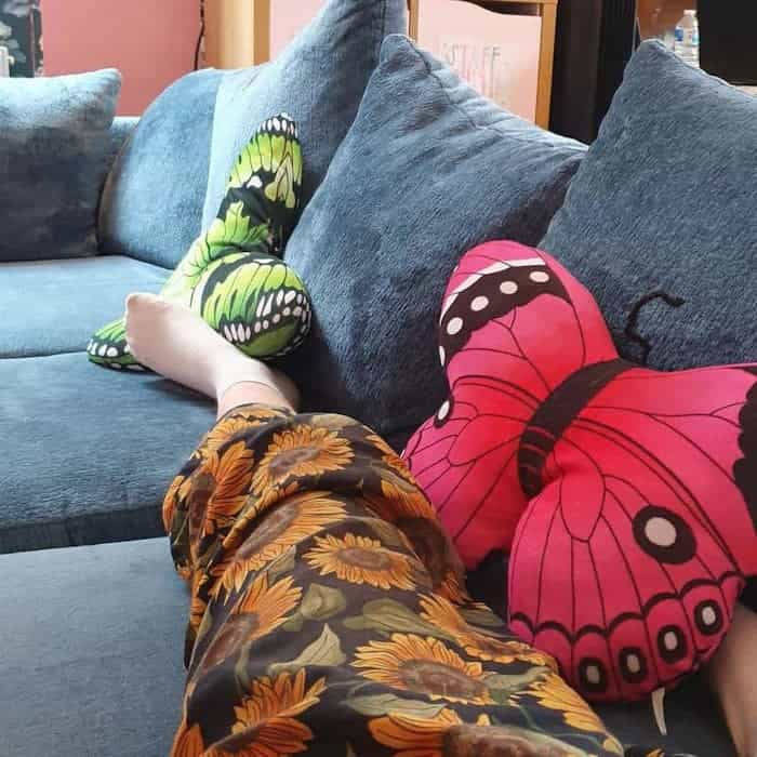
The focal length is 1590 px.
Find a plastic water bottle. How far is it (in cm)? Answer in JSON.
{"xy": [688, 39], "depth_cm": 418.1}
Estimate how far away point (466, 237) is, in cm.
208.8
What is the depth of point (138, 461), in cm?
218.8
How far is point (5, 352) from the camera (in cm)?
270.5
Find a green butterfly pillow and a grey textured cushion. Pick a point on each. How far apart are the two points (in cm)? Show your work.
Green butterfly pillow: pixel (240, 257), depth ~ 246.8 cm
Grey textured cushion: pixel (412, 233), depth ~ 214.8 cm
Offset across the image ~ 26.1 cm
Depth offset = 246.8 - 214.8 = 32.0 cm
Distance = sqrt(offset across the image**2 + depth offset**2) = sqrt(26.1**2 + 32.0**2) = 41.3 cm
